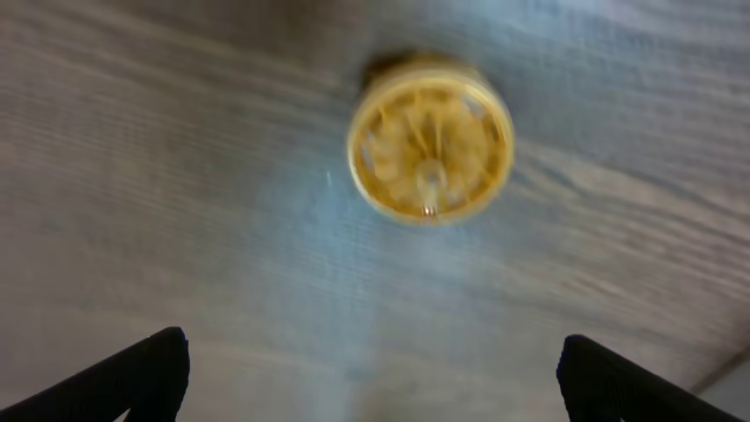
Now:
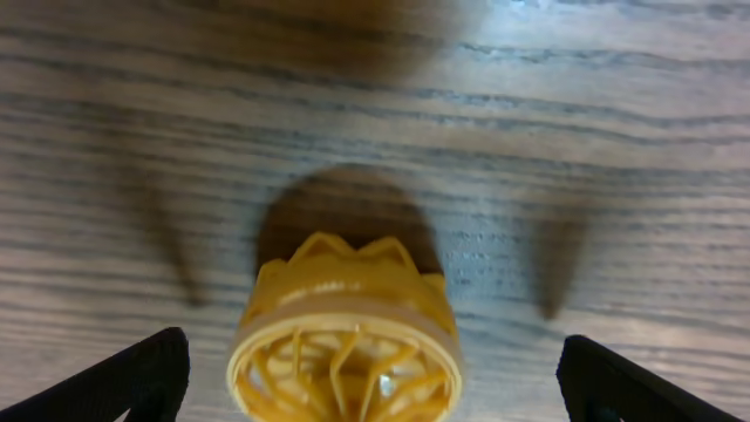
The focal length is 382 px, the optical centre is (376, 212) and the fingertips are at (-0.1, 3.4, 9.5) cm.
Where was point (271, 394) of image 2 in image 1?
[373, 171]
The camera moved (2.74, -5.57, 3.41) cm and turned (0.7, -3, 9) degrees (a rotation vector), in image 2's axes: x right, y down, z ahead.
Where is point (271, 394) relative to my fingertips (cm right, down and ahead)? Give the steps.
Same point in image 1: (373, 171)
Lens distortion: small
Corrected for the turn = (373, 171) rotated by (-0.7, 3, -9) degrees = (387, 175)
Shift in y = 175 - 394 = -219 px
Pixels from centre = 175 - 212 = -37 px
Depth = (focal length × move down - pixels from centre × move ahead) / shift = (382 × (-5.57) - (-37) × 3.41) / (-219) = (-2127.74 - (-126.17)) / (-219) = -2001.57 / (-219) = 9.1 cm
Right of the camera = (x - centre x) × depth / focal length = (271 - 376) × 9.1 / 382 = -2.5 cm
Down from the camera = (y - centre y) × depth / focal length = (394 - 212) × 9.1 / 382 = 4.3 cm
From the fingertips = (right, down, depth) - fingertips = (-2.5, 4.3, 9.1) - (-0.1, 3.4, 9.5) = (-2.4, 0.9, -0.4) cm
Between the fingers? maybe
